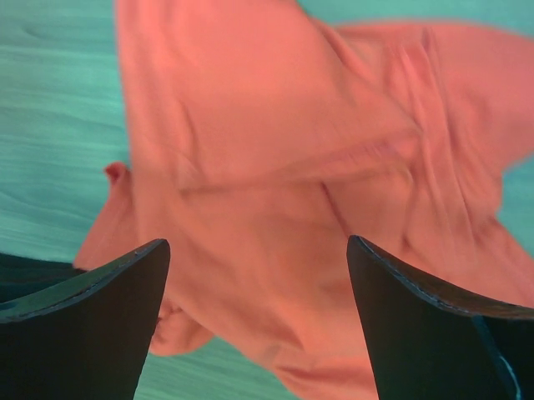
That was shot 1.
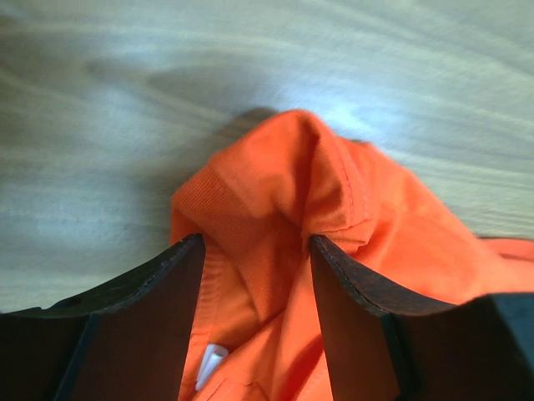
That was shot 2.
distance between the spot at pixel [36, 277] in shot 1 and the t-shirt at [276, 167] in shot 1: 18.5 cm.
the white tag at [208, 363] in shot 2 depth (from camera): 17.1 cm.
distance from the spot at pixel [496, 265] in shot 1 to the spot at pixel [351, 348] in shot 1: 11.4 cm.
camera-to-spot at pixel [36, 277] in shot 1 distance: 22.9 cm.
